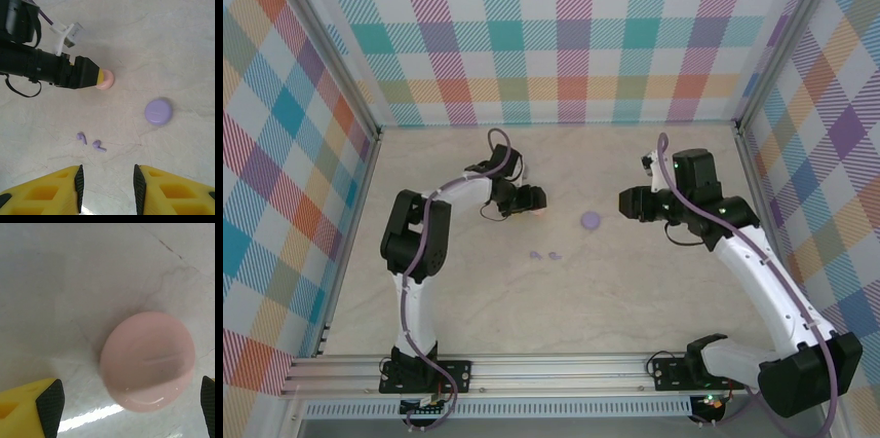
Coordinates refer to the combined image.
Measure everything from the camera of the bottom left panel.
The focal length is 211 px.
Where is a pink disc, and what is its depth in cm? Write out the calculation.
Pixel: (147, 366)
Opposite edges: (112, 397), (183, 325)
Apparent size = √((183 − 112)² + (397 − 325)²) = 101 px
Physical size ≈ 5.0 cm
Distance = focal length × physical size / apparent size = 211 × 5.0 / 101 = 10.4 cm
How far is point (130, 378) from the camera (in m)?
0.097
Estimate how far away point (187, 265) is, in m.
0.119
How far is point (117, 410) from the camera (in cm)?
11.4
